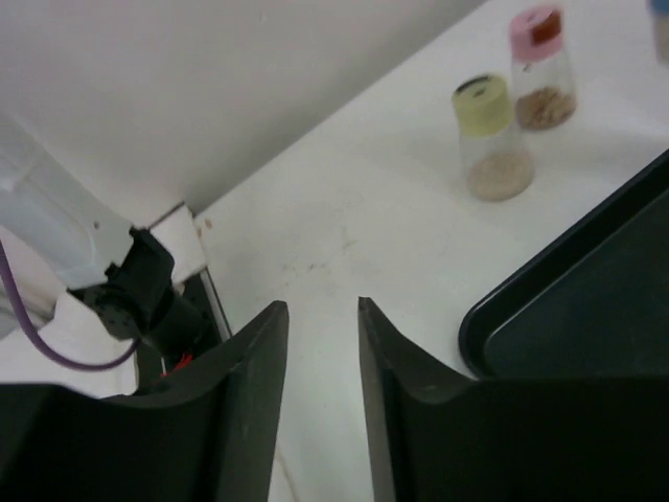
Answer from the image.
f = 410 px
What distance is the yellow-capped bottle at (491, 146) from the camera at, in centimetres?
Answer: 36.5 cm.
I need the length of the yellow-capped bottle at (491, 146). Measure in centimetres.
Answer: 11.6 cm.
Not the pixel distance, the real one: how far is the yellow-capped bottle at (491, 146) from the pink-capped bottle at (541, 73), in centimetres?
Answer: 10.9 cm.
